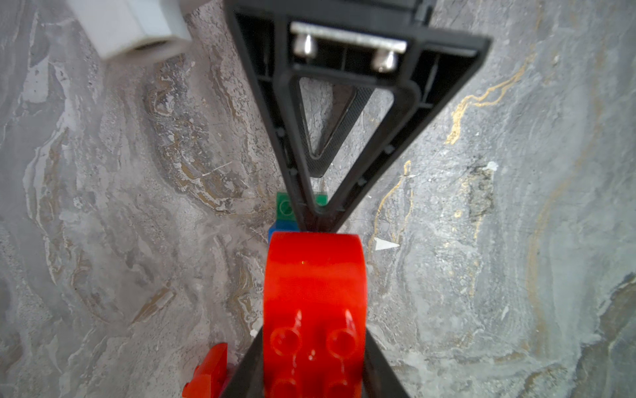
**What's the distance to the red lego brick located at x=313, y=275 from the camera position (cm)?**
7.1 cm

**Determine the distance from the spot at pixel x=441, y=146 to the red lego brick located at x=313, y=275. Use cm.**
14.5 cm

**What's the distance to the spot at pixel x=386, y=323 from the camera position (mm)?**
186 mm

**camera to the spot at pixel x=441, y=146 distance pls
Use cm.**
16.3 cm

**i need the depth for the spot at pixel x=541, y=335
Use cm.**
18.0 cm

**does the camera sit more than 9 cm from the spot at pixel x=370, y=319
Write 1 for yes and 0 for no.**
1

